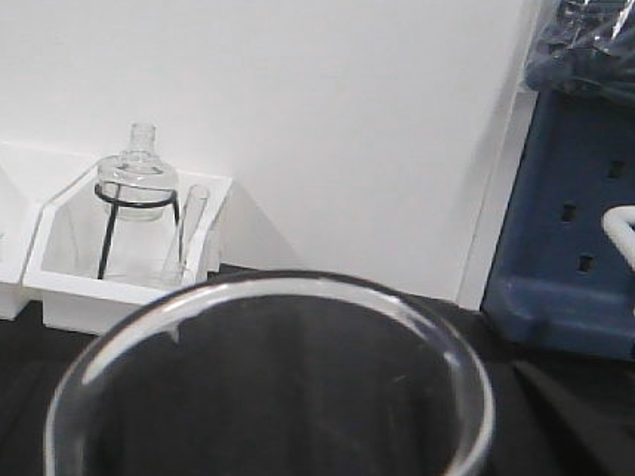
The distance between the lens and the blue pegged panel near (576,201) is 32 in.
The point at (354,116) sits 32 in from the camera.
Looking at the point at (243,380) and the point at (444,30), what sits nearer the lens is the point at (243,380).
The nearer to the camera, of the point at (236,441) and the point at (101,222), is the point at (236,441).
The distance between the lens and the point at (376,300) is 4 in.
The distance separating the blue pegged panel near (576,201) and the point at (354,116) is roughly 10 in.
